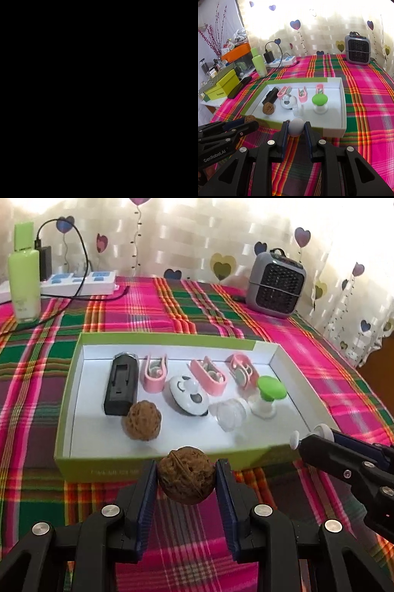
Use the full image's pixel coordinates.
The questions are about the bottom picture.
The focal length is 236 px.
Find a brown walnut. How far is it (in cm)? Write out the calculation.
Position in the image: (187, 479)
Edges: (167, 455), (206, 497)
Size in pixels = sqrt((206 - 167)^2 + (497 - 455)^2) = 57 px
Physical size: about 2.8 cm
Distance = focal length * physical size / size in pixels = 236 * 2.8 / 57 = 11.6 cm
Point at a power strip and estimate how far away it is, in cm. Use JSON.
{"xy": [76, 281], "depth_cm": 34.6}
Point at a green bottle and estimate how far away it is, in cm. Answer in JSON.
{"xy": [25, 276], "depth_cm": 23.0}
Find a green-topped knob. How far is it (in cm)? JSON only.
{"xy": [270, 395], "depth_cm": 21.3}
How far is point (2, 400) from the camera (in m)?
0.182
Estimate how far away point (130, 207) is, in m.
0.357
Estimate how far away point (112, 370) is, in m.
0.210
